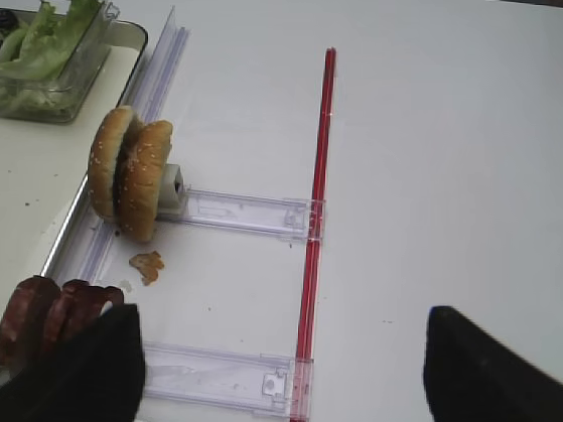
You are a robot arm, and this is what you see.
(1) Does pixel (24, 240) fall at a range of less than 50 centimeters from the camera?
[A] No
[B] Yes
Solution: B
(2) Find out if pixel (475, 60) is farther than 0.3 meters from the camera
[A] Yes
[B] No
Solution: A
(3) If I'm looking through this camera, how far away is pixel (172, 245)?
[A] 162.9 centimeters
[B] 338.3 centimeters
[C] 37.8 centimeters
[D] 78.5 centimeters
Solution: C
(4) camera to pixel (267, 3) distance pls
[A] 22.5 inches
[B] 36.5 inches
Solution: A
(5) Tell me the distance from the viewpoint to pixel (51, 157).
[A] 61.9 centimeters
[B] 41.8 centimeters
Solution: B
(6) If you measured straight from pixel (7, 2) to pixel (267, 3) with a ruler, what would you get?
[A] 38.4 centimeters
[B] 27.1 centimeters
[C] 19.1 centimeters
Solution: B
